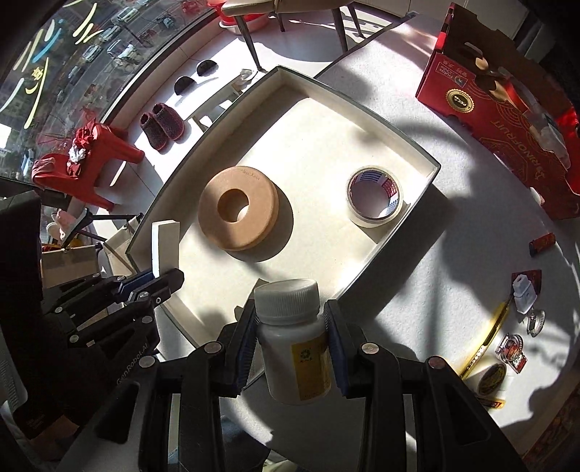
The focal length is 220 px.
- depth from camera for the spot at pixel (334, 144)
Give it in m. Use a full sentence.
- Seen from the camera, the spot at pixel (334, 144) lies at a depth of 0.210 meters.
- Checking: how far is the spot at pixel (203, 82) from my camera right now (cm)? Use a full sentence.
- Along the camera's viewing axis, the spot at pixel (203, 82) is 65.8 centimeters out.
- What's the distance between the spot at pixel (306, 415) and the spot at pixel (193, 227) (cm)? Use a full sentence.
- The direct distance between the spot at pixel (306, 415) and the spot at pixel (193, 227) works out to 25.2 centimeters.
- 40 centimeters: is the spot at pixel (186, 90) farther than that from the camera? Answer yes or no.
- Yes
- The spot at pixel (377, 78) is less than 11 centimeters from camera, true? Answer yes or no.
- No
